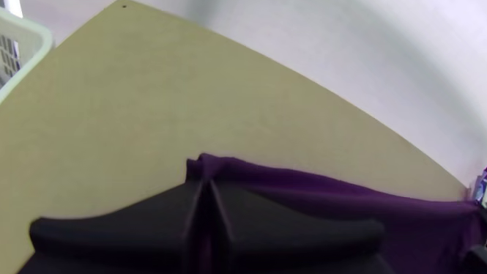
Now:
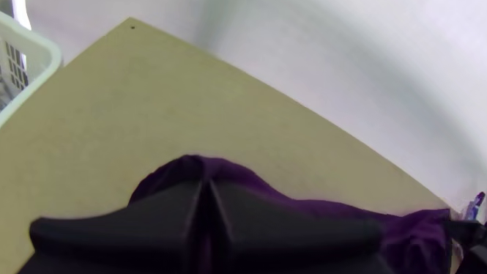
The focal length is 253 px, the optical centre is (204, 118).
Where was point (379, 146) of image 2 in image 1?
[384, 121]
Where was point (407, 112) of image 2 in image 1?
[411, 84]
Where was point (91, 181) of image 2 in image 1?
[84, 162]
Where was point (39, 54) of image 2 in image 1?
[30, 39]
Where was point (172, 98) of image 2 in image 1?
[167, 73]
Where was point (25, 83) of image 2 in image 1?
[17, 70]
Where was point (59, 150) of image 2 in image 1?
[51, 133]
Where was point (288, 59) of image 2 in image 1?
[286, 32]
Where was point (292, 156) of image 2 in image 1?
[296, 129]
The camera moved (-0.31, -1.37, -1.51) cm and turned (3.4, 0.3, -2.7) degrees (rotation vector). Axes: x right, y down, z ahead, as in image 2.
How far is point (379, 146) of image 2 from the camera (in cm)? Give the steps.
Match in image 1: (384, 121)
Lens distortion: too large to triangulate
Estimated depth ≈ 51.3 cm
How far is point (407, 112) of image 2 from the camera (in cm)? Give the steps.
Match in image 1: (411, 84)
Lens distortion: too large to triangulate
Estimated depth ≈ 42.3 cm
